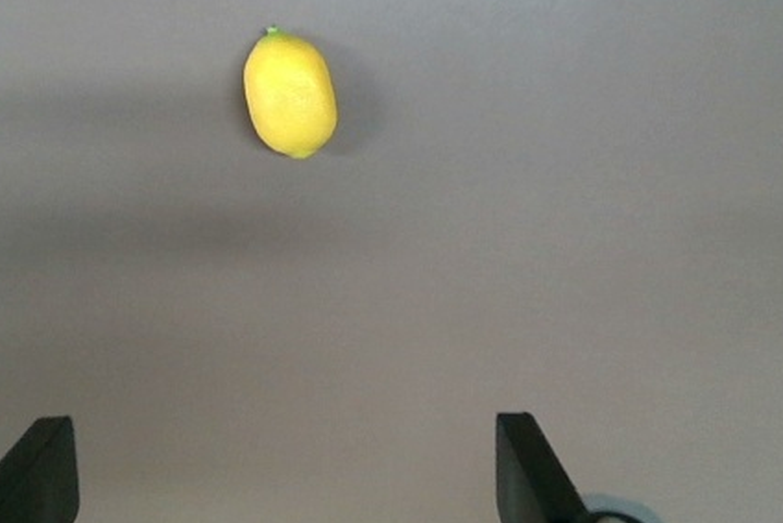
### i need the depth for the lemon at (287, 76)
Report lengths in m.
0.467 m

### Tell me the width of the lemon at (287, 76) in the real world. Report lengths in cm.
5.7 cm

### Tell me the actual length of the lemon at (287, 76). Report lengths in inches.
3.6 in

